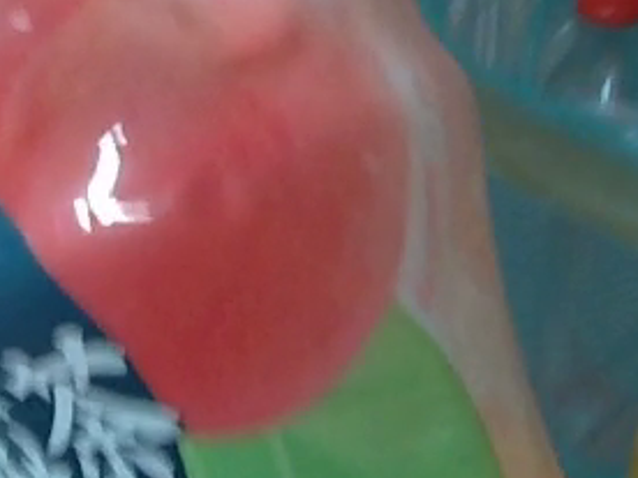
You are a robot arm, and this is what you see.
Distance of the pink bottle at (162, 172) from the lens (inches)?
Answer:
2.6 inches.
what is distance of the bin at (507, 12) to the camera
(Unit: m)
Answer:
0.446 meters.
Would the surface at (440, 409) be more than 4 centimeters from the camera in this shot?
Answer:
Yes.
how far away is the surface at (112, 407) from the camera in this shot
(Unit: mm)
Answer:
72 millimeters.
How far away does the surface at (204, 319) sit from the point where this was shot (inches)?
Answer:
2.7 inches.
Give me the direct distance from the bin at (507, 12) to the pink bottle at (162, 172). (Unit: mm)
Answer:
407 millimeters.
